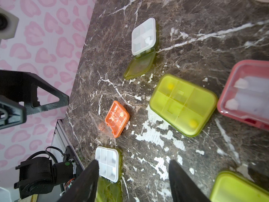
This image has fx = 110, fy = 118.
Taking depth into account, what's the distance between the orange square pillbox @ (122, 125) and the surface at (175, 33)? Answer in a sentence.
The orange square pillbox @ (122, 125) and the surface at (175, 33) sit about 214 mm from each other.
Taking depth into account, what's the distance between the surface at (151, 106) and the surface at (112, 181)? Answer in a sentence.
The surface at (151, 106) and the surface at (112, 181) sit about 188 mm from each other.
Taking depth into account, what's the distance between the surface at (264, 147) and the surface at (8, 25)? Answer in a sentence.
The surface at (264, 147) and the surface at (8, 25) sit about 339 mm from each other.
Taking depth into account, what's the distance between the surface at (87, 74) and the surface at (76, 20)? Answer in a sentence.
The surface at (87, 74) and the surface at (76, 20) sit about 293 mm from each other.
